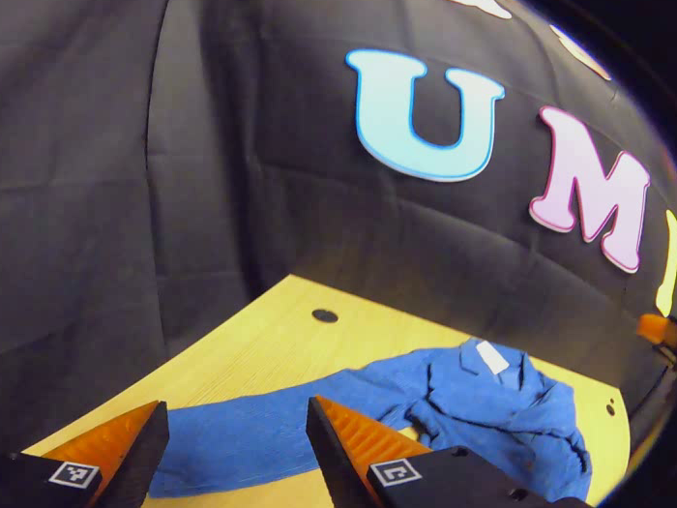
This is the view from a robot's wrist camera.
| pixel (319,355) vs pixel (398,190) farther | Pixel (398,190). |
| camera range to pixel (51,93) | 32 cm. |
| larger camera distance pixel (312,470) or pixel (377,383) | Pixel (377,383). |
